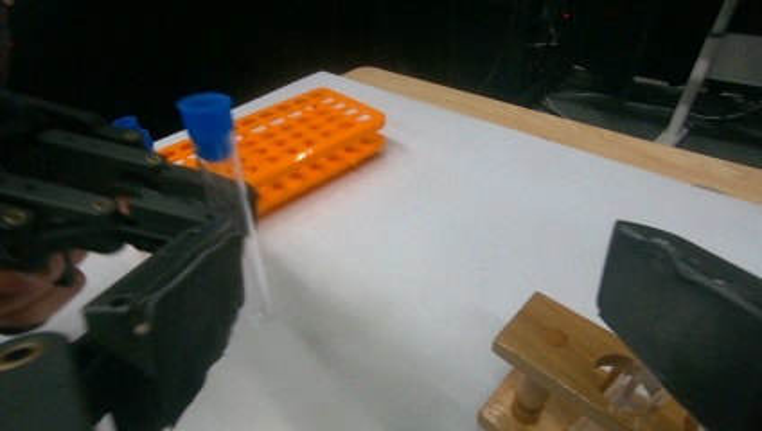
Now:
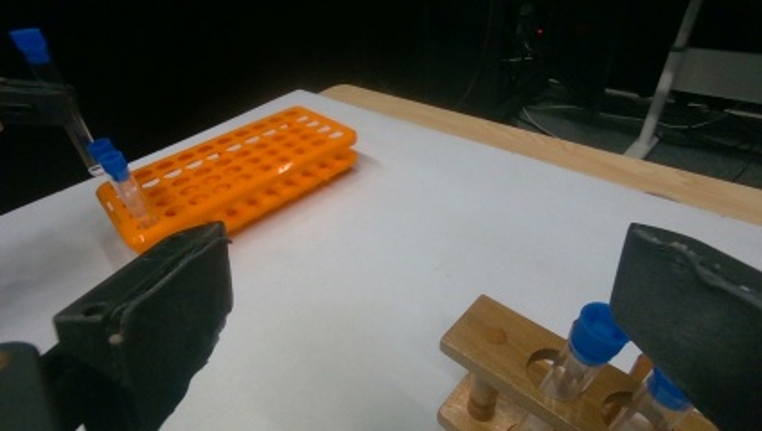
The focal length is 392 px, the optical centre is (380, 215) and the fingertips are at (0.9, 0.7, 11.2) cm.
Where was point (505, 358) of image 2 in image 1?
[567, 363]
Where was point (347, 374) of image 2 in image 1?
[380, 369]
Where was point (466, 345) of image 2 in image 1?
[523, 347]
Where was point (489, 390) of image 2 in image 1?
[541, 394]
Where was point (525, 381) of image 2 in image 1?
[590, 389]
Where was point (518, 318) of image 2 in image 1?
[579, 319]
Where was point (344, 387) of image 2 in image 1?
[376, 382]
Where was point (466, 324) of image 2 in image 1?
[521, 323]
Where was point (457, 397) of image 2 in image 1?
[499, 398]
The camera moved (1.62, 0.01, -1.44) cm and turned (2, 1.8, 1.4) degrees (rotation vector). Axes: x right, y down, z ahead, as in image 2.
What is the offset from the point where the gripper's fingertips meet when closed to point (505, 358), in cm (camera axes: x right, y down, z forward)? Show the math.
Same point in image 1: (567, 363)
Lens distortion: small
Corrected for the turn = (567, 363) rotated by (-2, -1.8, -1.4) degrees = (558, 372)
Shift in x = 558 - 505 = 53 px
Pixels from centre = 558 - 380 = 178 px
Depth = (focal length · move right - pixels from centre · move ahead) / shift = (392 · 1.62 - 178 · (-1.44)) / 53 = (635.04 - (-256.32)) / 53 = 891.36 / 53 = 16.8 cm
Right of the camera = (x - centre x) · depth / focal length = (505 - 380) · 16.8 / 392 = 5.4 cm
Down from the camera = (y - centre y) · depth / focal length = (358 - 215) · 16.8 / 392 = 6.1 cm
Offset = (right, down, depth) - fingertips = (5.4, 6.1, 16.8) - (0.9, 0.7, 11.2) = (4.5, 5.4, 5.6) cm
Would the fingertips close on that exact spot? no
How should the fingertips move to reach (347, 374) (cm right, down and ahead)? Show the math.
Same point in image 1: (380, 369)
Lens distortion: small
Corrected for the turn = (380, 369) rotated by (-2, -1.8, -1.4) degrees = (372, 385)
Shift in x = 372 - 347 = 25 px
Pixels from centre = 372 - 380 = -8 px
Depth = (focal length · move right - pixels from centre · move ahead) / shift = (392 · 1.62 - (-8) · (-1.44)) / 25 = (635.04 - 11.52) / 25 = 623.52 / 25 = 24.9 cm
Right of the camera = (x - centre x) · depth / focal length = (347 - 380) · 24.9 / 392 = -2.1 cm
Down from the camera = (y - centre y) · depth / focal length = (374 - 215) · 24.9 / 392 = 10.1 cm
Offset = (right, down, depth) - fingertips = (-2.1, 10.1, 24.9) - (0.9, 0.7, 11.2) = (-3.0, 9.4, 13.7) cm
Would the fingertips close on that exact spot? no
